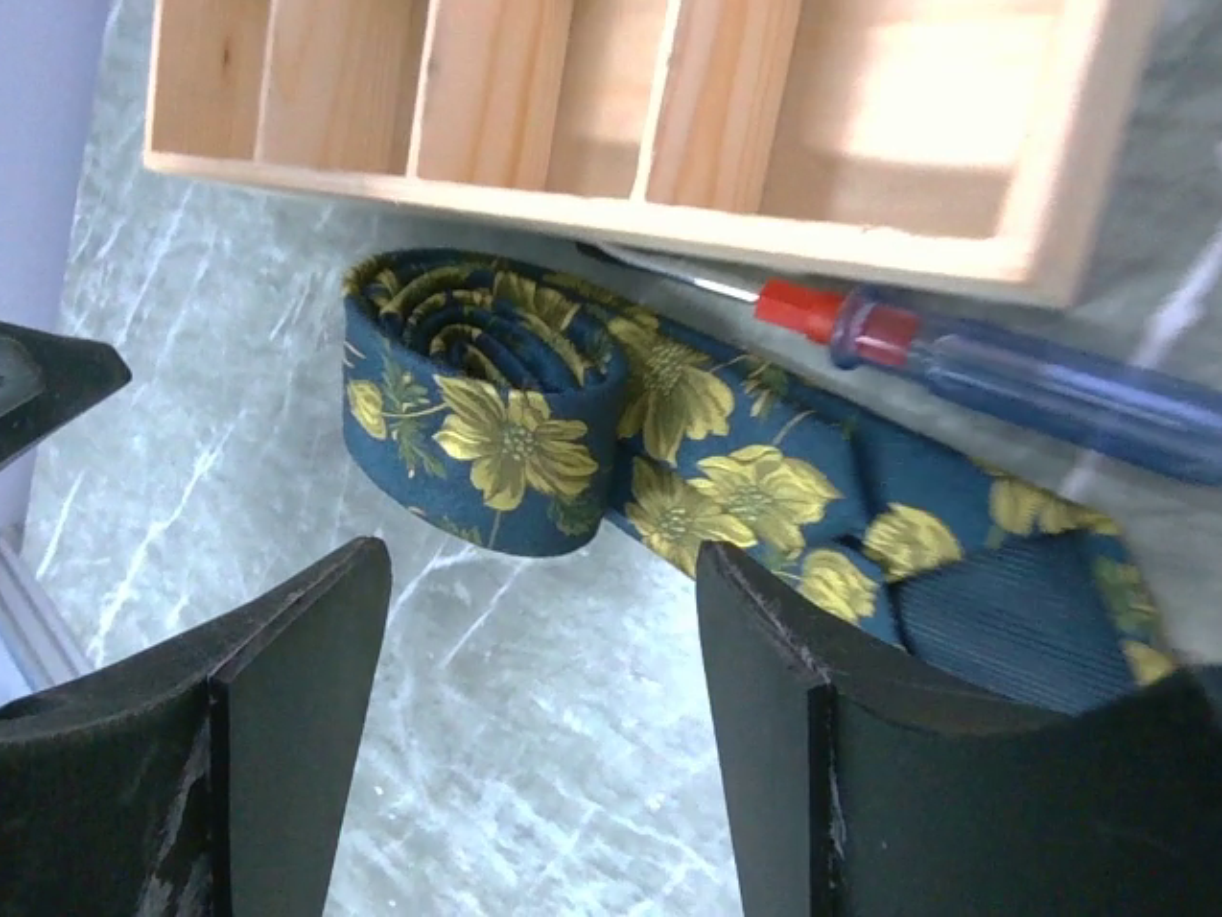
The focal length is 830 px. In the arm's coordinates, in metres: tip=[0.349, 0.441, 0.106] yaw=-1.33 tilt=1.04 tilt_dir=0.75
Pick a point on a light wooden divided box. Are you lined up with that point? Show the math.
Light wooden divided box: at (866, 139)
Spot straight below the gripper: (751, 521)
Error right in the picture ≈ 0.025 m
Error up in the picture ≈ 0.093 m
Picture right, in the arm's axes = (cos(yaw), sin(yaw)) = (cos(-1.33), sin(-1.33)) = (0.238, -0.971)
Picture up, in the arm's axes = (-sin(yaw), cos(yaw)) = (0.971, 0.238)
Move = error right × picture right + error up × picture up = 0.025 × (0.238, -0.971) + 0.093 × (0.971, 0.238) = (0.096, -0.002) m
Target = tip + move = (0.349, 0.441) + (0.096, -0.002) = (0.445, 0.439) m
Length of the move = √(0.096² + (-0.002)²) = 0.096 m
Lined up (within 0.02 m)? 0.096 ≥ 0.02, so no
